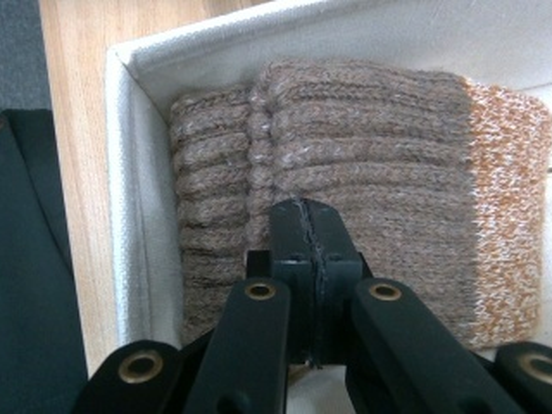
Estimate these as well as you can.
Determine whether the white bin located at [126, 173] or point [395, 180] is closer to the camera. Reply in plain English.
For the white bin located at [126, 173] versus point [395, 180], closer to the camera is the white bin located at [126, 173].
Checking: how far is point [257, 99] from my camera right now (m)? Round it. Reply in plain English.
The depth of point [257, 99] is 0.11 meters.
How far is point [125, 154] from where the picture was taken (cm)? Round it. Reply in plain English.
The distance from the camera to point [125, 154] is 9 centimeters.
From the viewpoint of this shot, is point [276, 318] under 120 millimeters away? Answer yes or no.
yes
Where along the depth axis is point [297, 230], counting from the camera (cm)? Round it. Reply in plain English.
Looking through the camera, point [297, 230] is about 9 centimeters away.
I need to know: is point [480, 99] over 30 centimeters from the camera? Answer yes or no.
no
